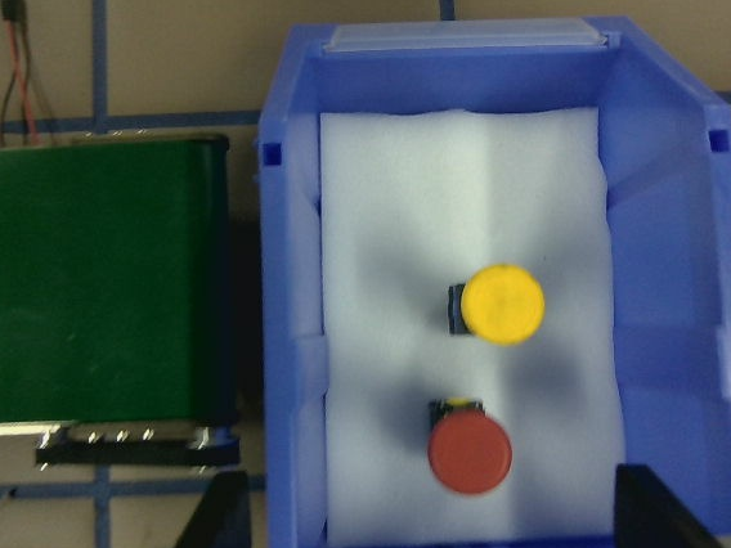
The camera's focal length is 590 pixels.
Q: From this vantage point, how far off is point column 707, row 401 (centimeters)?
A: roughly 26cm
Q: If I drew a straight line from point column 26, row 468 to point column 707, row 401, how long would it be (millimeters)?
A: roughly 390mm
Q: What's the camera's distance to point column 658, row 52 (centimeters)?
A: roughly 30cm
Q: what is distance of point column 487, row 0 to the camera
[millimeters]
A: roughly 394mm
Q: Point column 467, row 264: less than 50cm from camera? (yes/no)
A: yes
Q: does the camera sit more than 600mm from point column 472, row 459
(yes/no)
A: no
